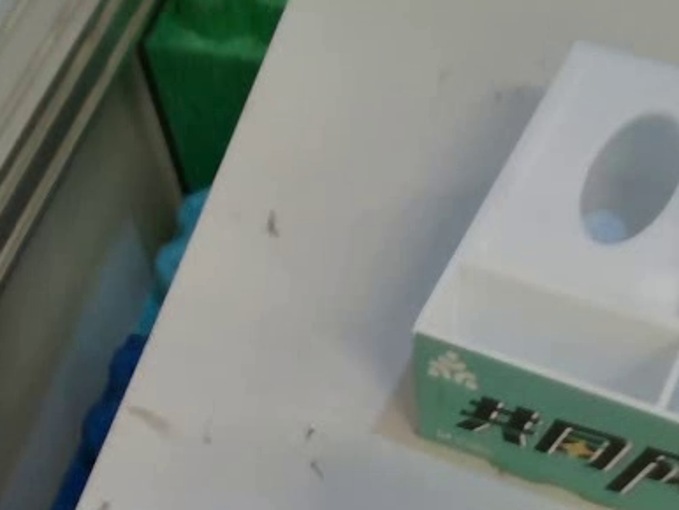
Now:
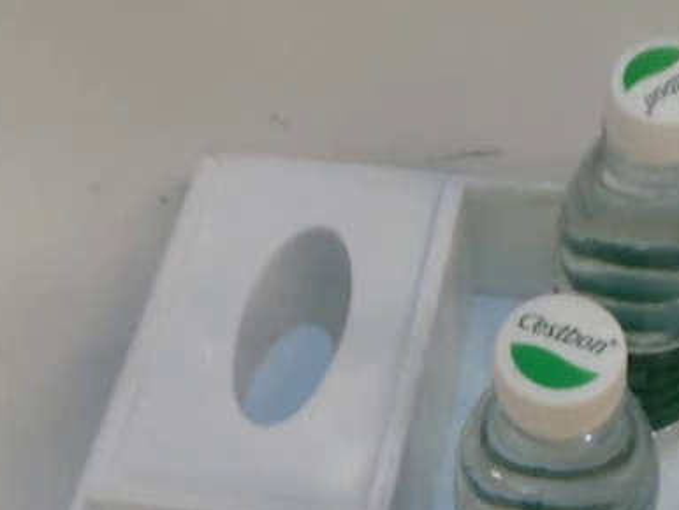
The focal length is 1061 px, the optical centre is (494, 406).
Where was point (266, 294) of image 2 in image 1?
[603, 160]
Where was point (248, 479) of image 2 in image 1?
[588, 276]
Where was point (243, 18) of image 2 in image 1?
out of view
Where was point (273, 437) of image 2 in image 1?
[610, 252]
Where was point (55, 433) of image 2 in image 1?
[388, 248]
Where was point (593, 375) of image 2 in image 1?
out of view
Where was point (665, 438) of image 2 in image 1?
out of view
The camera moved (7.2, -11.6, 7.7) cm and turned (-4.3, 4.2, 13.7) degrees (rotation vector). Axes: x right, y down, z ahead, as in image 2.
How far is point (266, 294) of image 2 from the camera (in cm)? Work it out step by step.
In image 1: (603, 160)
Lens distortion: small
Without the rotation = (603, 160) rotated by (4.3, -4.2, -13.7) degrees = (455, 66)
Parallax in y = 66 - 294 = -228 px
Pixels from centre = 66 - 406 = -340 px
Depth = (focal length · move down - pixels from centre · move ahead) / parallax = (1061 · (-11.6) - (-340) · 7.7) / (-228) = (-12307.6 - (-2618)) / (-228) = -9689.6 / (-228) = 42.5 cm
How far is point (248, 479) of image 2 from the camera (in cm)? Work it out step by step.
In image 1: (588, 276)
Lens distortion: small
Without the rotation = (588, 276) rotated by (4.3, -4.2, -13.7) degrees = (468, 186)
Parallax in y = 186 - 479 = -293 px
Pixels from centre = 186 - 406 = -220 px
Depth = (focal length · move down - pixels from centre · move ahead) / parallax = (1061 · (-11.6) - (-220) · 7.7) / (-293) = (-12307.6 - (-1694)) / (-293) = -10613.6 / (-293) = 36.2 cm
